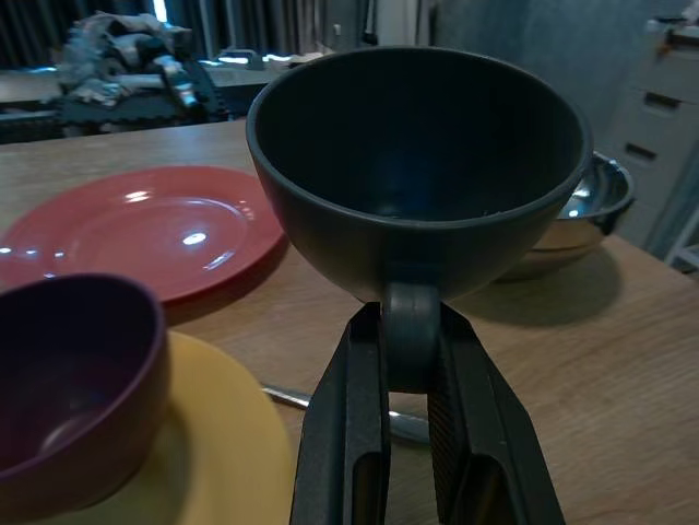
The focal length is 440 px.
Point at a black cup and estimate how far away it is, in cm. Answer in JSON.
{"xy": [413, 164], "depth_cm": 16.2}
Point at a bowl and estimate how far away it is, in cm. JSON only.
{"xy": [603, 196], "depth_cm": 32.3}
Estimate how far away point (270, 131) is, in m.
0.12
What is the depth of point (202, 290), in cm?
29.3
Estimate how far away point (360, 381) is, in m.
0.08
